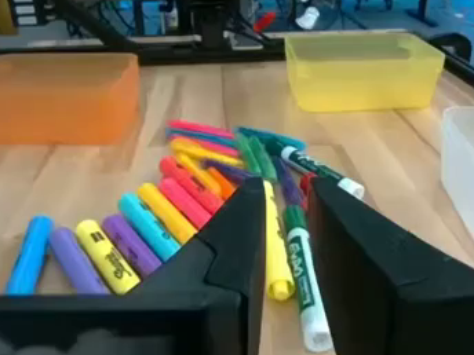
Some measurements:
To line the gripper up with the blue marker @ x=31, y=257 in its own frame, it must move 141 mm down.
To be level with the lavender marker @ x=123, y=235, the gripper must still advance 182 mm.
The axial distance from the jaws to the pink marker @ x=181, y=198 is 223 mm.
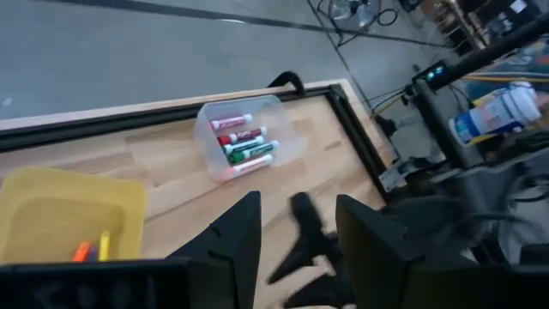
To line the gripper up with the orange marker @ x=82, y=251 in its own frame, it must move 158 mm down.
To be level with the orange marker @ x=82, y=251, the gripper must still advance 166 mm.
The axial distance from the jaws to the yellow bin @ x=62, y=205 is 192 mm.
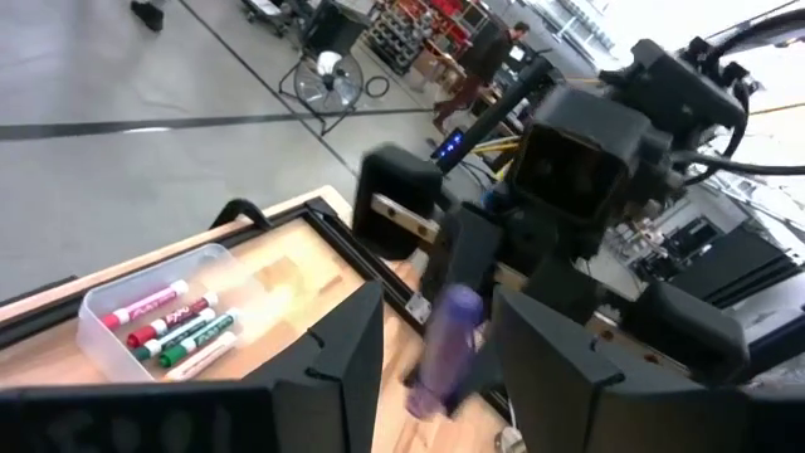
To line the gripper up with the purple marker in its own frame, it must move 36 mm down.
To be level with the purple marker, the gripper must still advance 25 mm.
